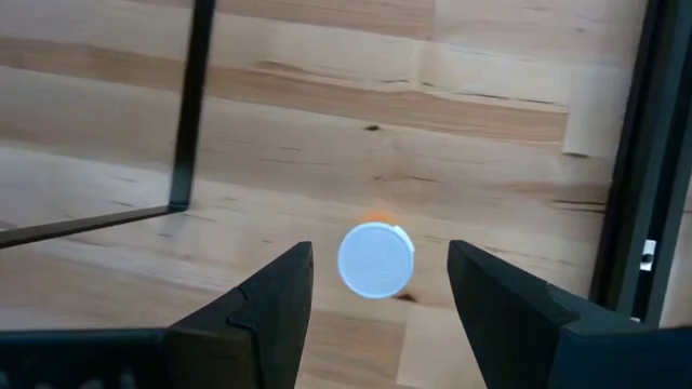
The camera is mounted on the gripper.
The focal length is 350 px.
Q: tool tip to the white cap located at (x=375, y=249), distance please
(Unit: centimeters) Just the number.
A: 1.5
